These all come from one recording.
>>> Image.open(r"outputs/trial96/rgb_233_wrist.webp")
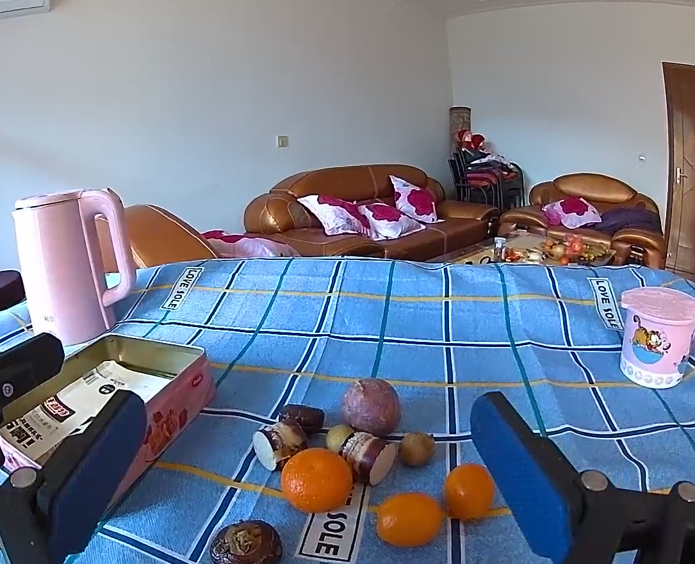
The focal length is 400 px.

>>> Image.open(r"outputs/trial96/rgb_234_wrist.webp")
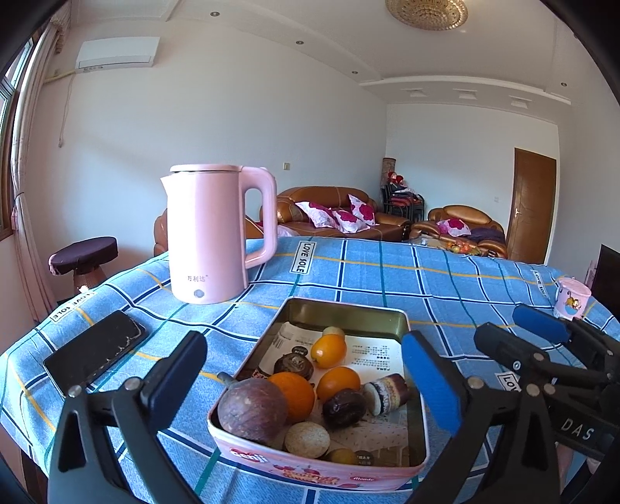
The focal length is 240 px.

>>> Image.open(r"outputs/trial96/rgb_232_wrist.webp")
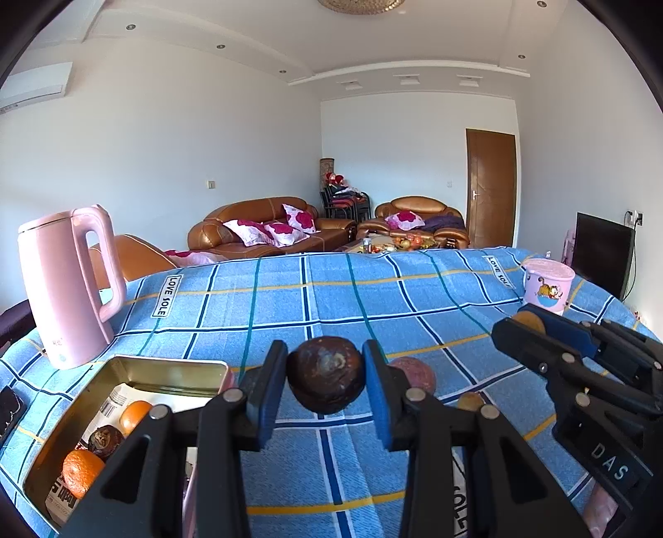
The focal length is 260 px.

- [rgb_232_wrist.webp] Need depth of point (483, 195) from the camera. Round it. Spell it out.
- three hundred thirty-three centimetres
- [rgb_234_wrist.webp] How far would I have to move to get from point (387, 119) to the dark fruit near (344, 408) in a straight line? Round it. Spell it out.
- five hundred sixteen centimetres
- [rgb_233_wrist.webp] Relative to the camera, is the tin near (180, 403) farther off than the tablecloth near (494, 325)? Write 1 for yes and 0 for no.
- 0
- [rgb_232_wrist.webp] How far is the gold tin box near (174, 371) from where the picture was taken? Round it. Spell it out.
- twenty centimetres
